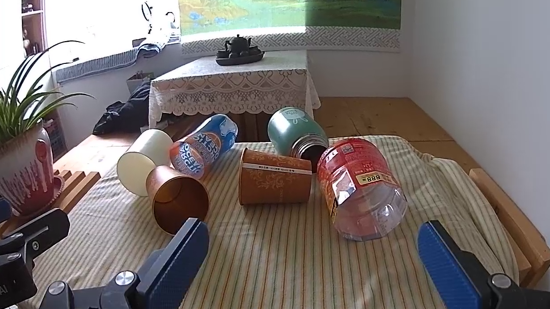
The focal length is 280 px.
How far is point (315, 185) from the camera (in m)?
0.385
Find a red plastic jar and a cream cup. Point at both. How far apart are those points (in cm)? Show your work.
Red plastic jar: pixel (357, 185), depth ≈ 25.7 cm
Cream cup: pixel (143, 155), depth ≈ 32.6 cm
Difference in the image plane ≈ 27.3 cm
Depth difference = 32.6 − 25.7 = 6.9 cm
Distance = √(difference in the image plane² + depth difference²) = √(27.3² + 6.9²) = 28.2 cm
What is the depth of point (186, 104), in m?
1.122
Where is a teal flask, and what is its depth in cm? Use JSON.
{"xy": [295, 131], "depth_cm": 39.3}
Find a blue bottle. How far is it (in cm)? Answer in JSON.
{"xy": [204, 151], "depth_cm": 38.5}
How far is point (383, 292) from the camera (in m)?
0.222
